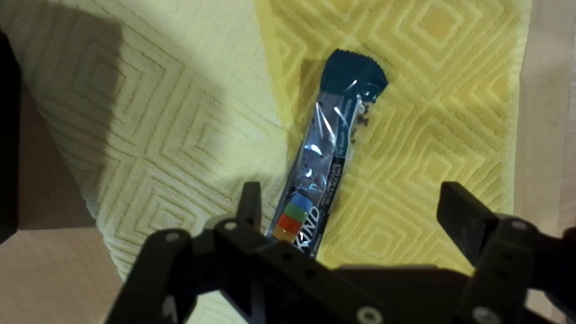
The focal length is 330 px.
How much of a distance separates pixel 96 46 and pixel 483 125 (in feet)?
0.907

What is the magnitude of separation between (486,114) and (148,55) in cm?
24.4

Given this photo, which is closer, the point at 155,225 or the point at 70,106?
the point at 70,106

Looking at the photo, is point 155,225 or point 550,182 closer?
point 155,225

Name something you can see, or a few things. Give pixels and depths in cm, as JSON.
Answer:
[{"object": "yellow towel", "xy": [409, 153], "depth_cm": 25.6}]

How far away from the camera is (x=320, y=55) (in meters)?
0.224

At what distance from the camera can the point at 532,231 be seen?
0.370 feet

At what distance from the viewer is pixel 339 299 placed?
7.4 cm

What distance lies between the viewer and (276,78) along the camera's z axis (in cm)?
22.7

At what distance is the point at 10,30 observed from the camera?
202 mm

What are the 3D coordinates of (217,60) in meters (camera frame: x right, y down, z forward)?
(-0.049, -0.068, 0.221)

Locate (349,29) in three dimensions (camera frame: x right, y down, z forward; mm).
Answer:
(39, -89, 219)

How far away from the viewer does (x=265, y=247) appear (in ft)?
0.314

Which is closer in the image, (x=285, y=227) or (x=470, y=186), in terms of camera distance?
(x=285, y=227)

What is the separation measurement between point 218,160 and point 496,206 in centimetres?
23.5

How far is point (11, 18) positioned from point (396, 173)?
0.276 metres

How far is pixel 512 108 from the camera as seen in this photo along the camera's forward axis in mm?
246

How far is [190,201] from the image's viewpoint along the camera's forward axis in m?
0.254
